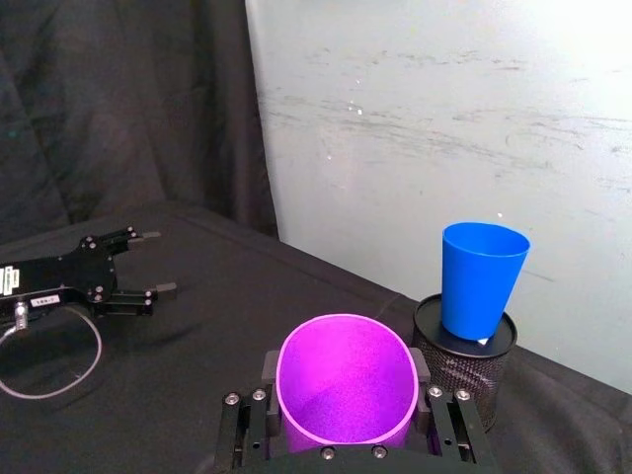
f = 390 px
Q: So how far away from us is the blue cup at (472,272) in this picture? Answer in m.
A: 0.283
Q: For my lab report, what is the width of the blue cup at (472,272)? Answer in m.
A: 0.052
Q: The blue cup at (472,272): how long? Answer in m.
A: 0.096
Q: I want to know how far the purple cup at (348,385) is from the blue cup at (472,272). Answer in m.
A: 0.156
